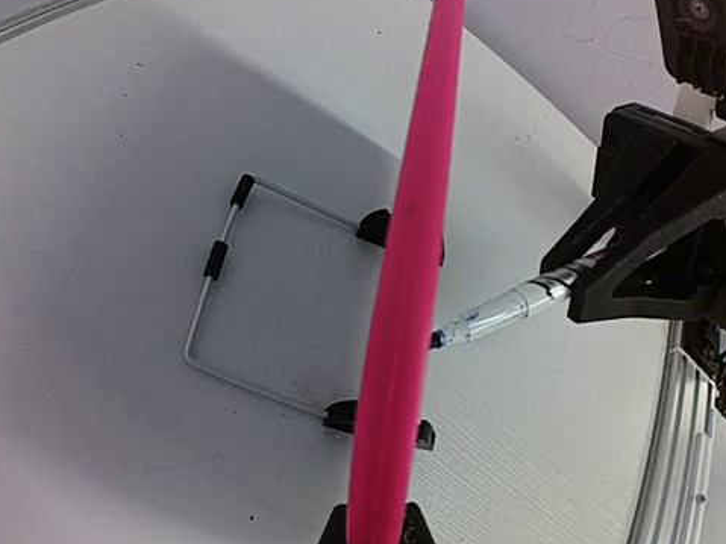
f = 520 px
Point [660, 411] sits 19 inches from the camera.
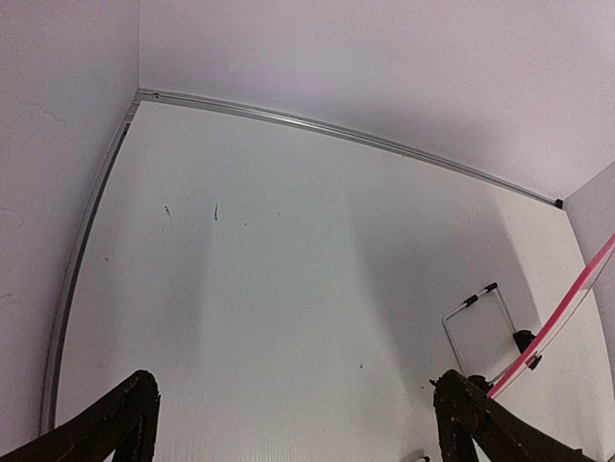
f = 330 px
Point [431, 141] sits 24 inches from the camera.
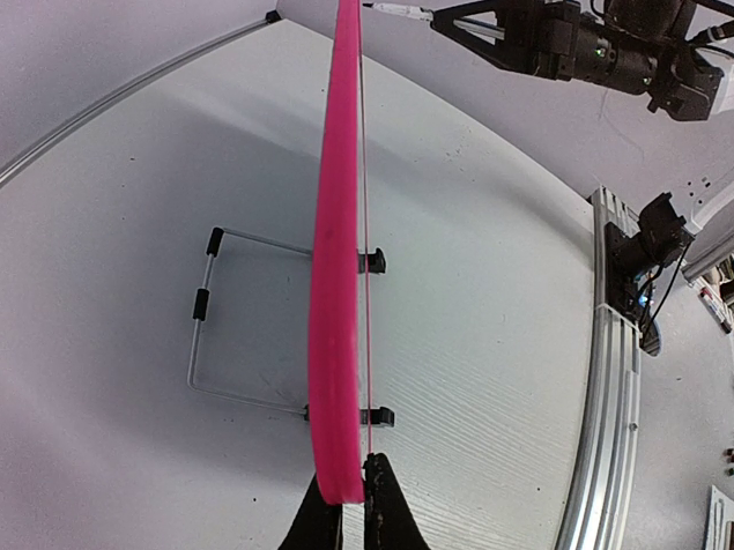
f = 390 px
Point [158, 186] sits 14 inches from the camera.
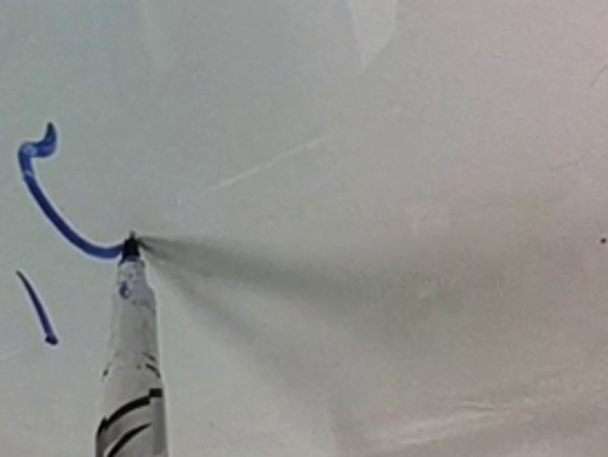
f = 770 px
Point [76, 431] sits 8 inches from the camera.
